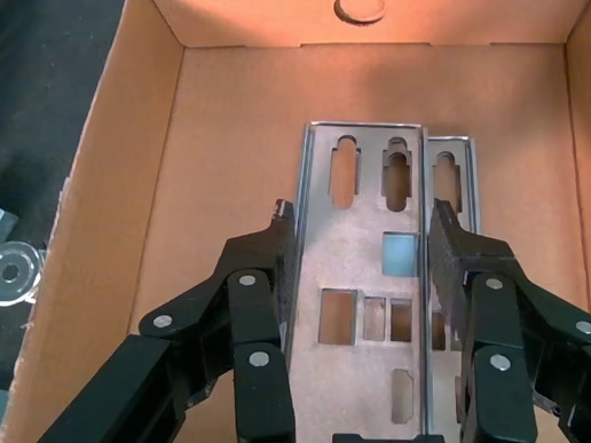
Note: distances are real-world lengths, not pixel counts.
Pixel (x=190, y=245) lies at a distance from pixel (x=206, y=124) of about 6.3 centimetres.
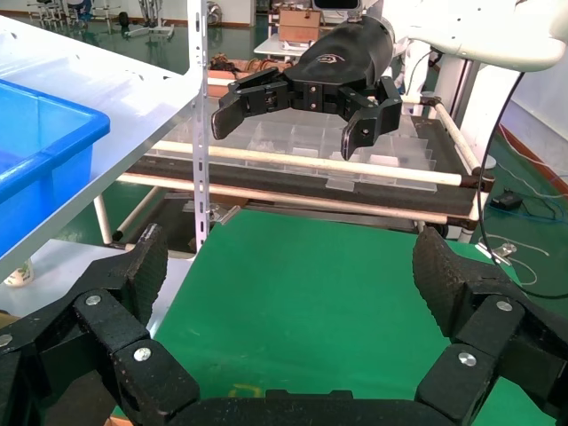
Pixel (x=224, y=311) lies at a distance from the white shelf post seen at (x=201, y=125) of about 30.3 centimetres.
